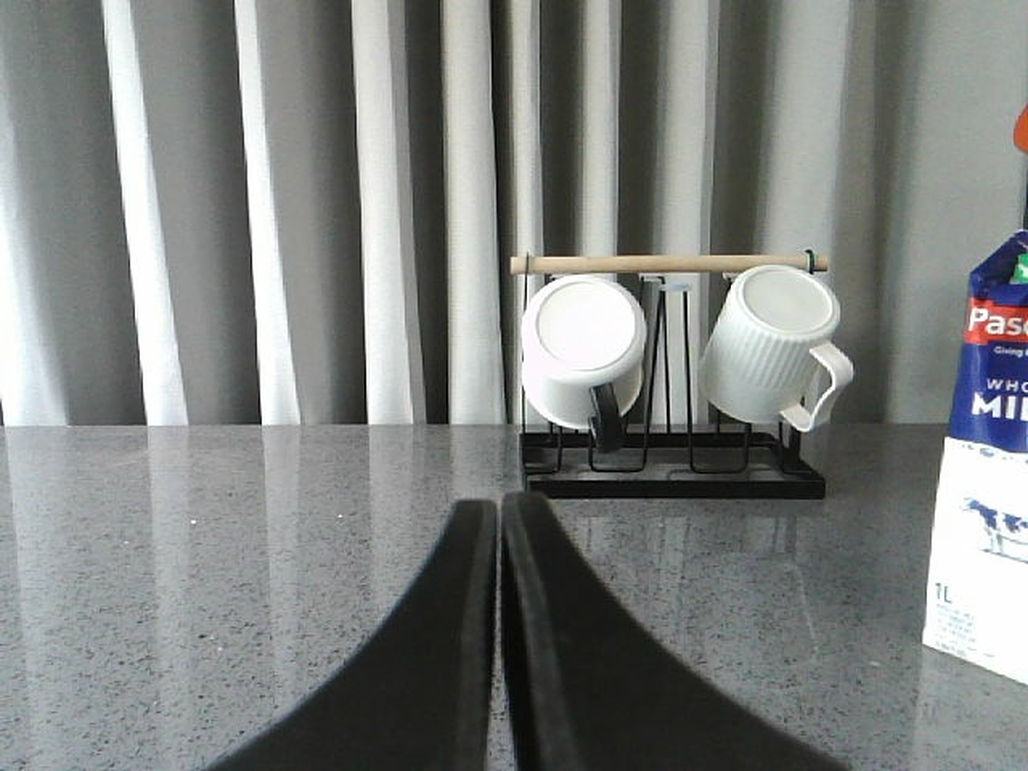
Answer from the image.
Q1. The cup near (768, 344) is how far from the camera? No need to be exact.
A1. 22 inches

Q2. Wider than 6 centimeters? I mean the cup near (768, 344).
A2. yep

